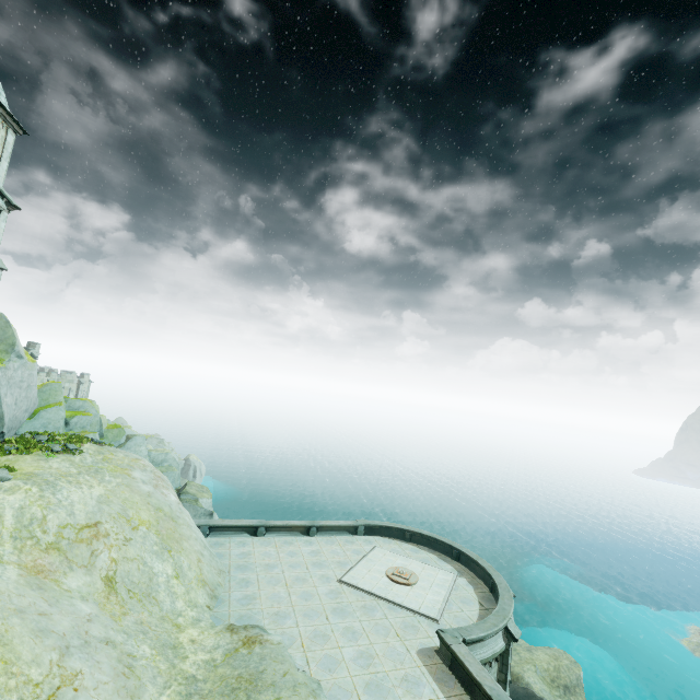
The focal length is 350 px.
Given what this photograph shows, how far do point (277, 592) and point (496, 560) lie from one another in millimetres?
56818

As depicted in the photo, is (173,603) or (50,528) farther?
(173,603)

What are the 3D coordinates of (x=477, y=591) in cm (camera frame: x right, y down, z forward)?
(756, 1431, 2077)

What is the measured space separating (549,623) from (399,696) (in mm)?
41397

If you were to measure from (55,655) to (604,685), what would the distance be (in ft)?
136

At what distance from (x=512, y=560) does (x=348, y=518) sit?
107ft

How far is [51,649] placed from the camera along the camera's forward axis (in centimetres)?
982

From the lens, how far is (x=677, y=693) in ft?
103

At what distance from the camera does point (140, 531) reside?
53.9ft

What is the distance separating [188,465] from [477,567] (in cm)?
5774

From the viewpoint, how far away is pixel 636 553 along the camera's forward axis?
79062 mm

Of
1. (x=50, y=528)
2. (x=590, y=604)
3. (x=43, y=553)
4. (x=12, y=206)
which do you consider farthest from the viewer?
(x=590, y=604)

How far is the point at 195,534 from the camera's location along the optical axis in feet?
63.4

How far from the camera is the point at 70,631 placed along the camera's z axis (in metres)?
10.7

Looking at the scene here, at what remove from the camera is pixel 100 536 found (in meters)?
14.7

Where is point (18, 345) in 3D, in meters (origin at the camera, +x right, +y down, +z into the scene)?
(-17.75, -0.26, 18.72)

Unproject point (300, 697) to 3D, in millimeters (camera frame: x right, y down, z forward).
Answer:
(-1672, 11666, 11758)

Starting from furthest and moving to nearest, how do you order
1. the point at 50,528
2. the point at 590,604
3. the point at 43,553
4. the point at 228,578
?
the point at 590,604, the point at 228,578, the point at 50,528, the point at 43,553

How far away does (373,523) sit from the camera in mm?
26938

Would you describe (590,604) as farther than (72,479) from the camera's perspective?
Yes

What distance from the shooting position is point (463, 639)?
49.5 ft

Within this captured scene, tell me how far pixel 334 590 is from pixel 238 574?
17.4 ft

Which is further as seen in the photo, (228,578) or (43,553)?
(228,578)
